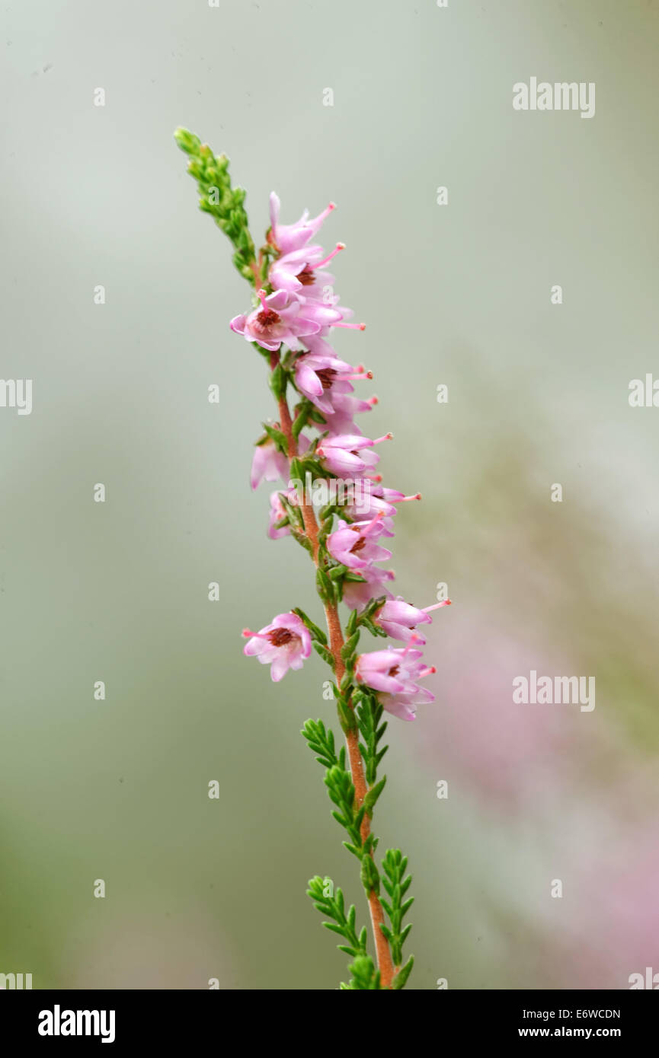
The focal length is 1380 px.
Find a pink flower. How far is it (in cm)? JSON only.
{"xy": [276, 322], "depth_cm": 7.6}
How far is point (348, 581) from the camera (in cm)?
7.5
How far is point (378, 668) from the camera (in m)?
0.07
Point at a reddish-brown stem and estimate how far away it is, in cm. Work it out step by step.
Position in the image: (339, 675)
Edge pixels: (276, 358), (387, 987)
Apparent span = √((387 - 276)² + (987 - 358)²) = 639 px
Physical span ≈ 3.4 cm
Depth = focal length × physical span / apparent span = 1380 × 3.4 / 639 = 7.3 cm
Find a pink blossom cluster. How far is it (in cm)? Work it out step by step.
Position in the image: (337, 456)
Edge pixels: (273, 194), (388, 710)
Apparent span = √((388 - 273)² + (710 - 194)²) = 529 px
Physical span ≈ 2.9 cm
Depth = focal length × physical span / apparent span = 1380 × 2.9 / 529 = 7.6 cm
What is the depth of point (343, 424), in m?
0.08
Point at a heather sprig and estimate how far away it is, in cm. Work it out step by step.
Position in the image: (327, 542)
Edge pixels: (194, 135), (398, 986)
Apparent span = √((398 - 194)² + (986 - 135)²) = 875 px
Physical span ≈ 4.8 cm
Depth = focal length × physical span / apparent span = 1380 × 4.8 / 875 = 7.6 cm
